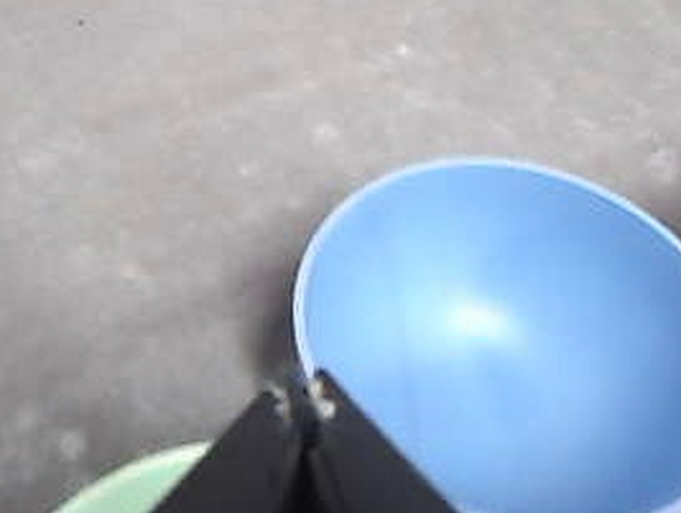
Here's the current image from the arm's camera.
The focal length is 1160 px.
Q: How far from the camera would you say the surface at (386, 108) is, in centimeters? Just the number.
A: 54.6
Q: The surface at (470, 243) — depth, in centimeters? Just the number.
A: 45.0
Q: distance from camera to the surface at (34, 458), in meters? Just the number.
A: 0.418
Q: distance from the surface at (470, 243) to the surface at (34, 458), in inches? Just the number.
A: 7.1
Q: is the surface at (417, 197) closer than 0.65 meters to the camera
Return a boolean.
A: true
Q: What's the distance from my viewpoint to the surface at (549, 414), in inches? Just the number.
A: 17.3
